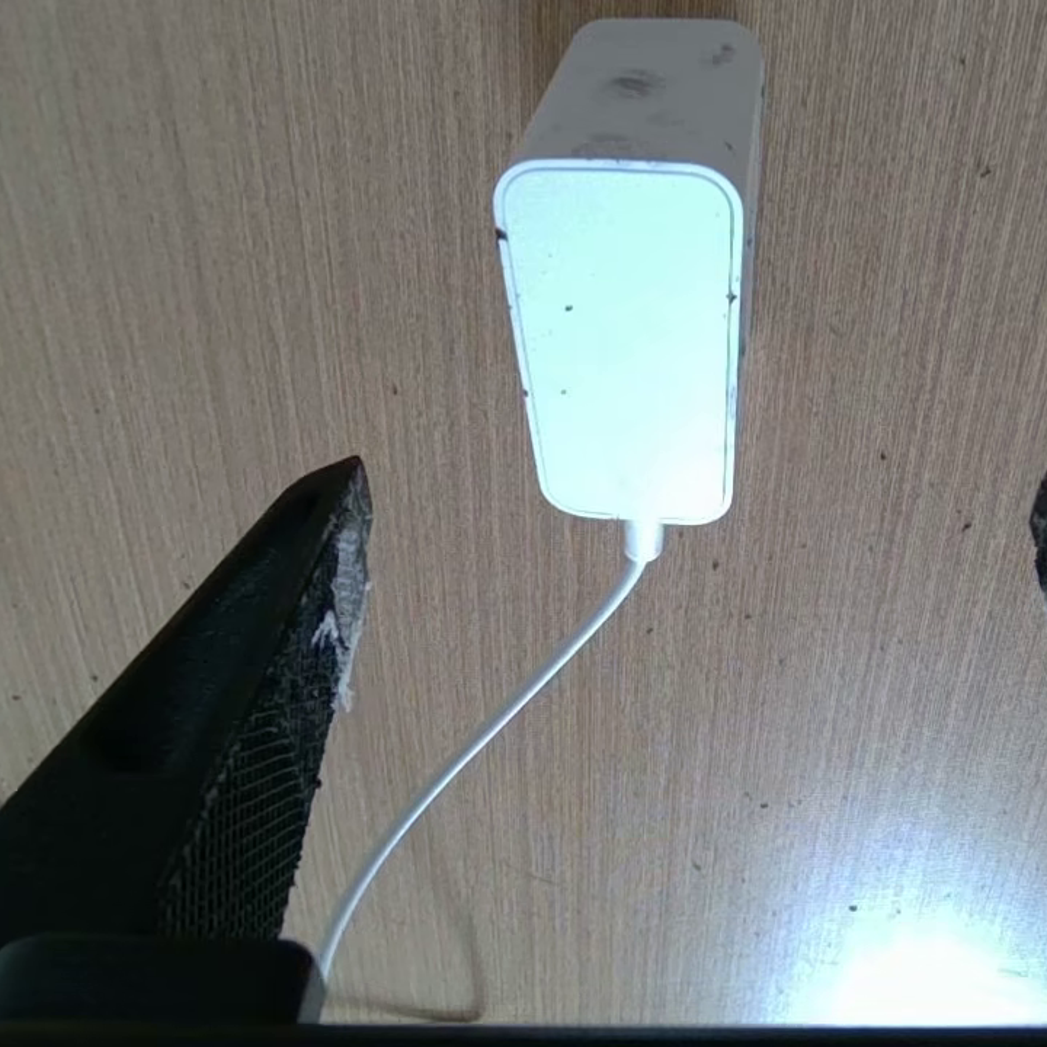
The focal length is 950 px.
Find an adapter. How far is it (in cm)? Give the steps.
Location: (626, 198)
Edge pixels: (502, 258), (749, 276)
Size in the image = sqrt((749 - 502)^2 + (276 - 258)^2) = 248 px
Physical size ≈ 3.0 cm
Depth = focal length * physical size / size in the image = 950 * 3.0 / 248 = 11.5 cm
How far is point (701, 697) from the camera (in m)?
0.21
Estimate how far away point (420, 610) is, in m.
0.21
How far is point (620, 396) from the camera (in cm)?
12.6
